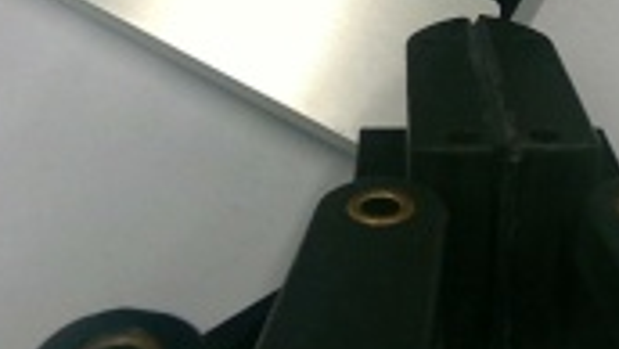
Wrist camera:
[request] The spot at [116, 55] is how far from the spot at [404, 264]? Answer in m. Just the number.
[reply] 0.07
[request] The spot at [365, 196] is how far from the spot at [235, 224]? Answer in m. Just the number.
[reply] 0.04
[request] The spot at [41, 318] is how far from the spot at [59, 66]? Answer in m. Just the number.
[reply] 0.04
[request] So how far away from us is the spot at [59, 66] in this picture? Answer in m. Just the number.
[reply] 0.12
